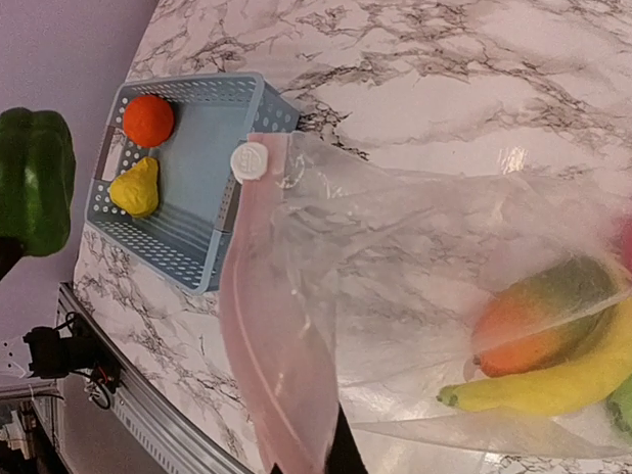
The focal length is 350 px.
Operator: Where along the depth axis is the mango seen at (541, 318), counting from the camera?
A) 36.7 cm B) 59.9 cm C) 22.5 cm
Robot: C)
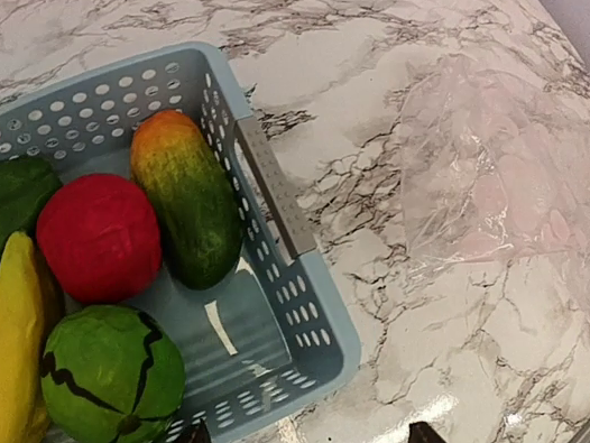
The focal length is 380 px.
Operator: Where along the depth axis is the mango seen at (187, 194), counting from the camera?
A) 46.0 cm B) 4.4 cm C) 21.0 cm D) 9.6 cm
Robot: C)
